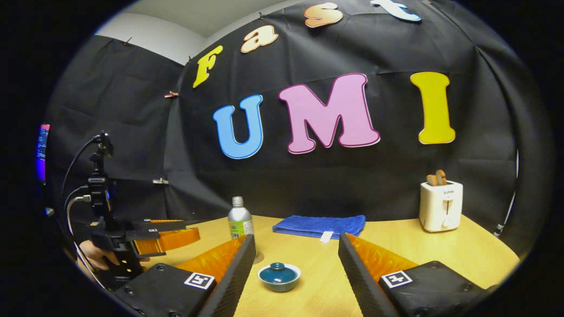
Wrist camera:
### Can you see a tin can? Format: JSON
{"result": false}

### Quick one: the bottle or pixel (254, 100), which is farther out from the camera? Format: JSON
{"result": "pixel (254, 100)"}

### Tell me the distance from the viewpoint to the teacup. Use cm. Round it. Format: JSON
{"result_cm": 24}

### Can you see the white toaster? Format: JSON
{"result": true}

